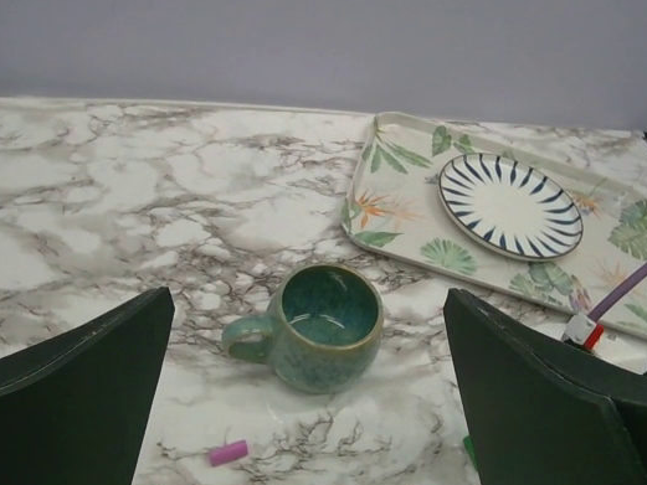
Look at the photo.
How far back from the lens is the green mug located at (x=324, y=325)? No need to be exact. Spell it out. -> Forty-nine centimetres.
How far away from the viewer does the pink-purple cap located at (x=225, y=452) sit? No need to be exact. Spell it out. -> Thirty-nine centimetres.
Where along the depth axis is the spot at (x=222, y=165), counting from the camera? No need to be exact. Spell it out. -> Sixty-four centimetres.
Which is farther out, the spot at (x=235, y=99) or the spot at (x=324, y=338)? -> The spot at (x=235, y=99).
